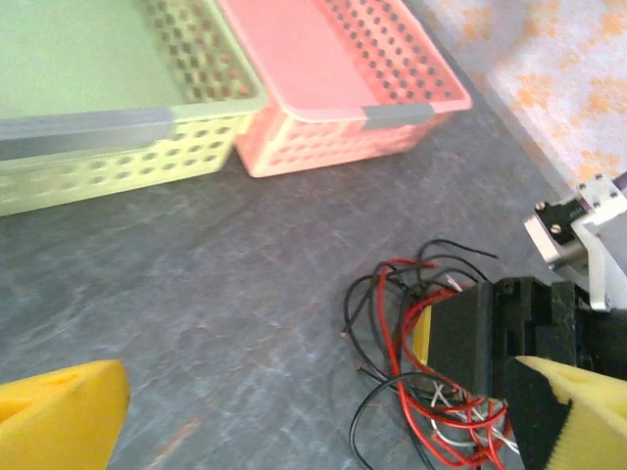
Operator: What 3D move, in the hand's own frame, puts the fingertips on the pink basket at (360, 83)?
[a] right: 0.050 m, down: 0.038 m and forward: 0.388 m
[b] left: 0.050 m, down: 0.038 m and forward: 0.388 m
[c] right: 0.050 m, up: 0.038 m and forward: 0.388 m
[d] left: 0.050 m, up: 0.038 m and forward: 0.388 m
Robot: c
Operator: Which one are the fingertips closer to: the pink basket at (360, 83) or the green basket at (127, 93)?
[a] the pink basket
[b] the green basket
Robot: b
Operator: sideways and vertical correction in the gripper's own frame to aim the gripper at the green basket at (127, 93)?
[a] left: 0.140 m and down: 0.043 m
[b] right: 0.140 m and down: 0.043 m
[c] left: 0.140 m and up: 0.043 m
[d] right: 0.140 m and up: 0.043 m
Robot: c
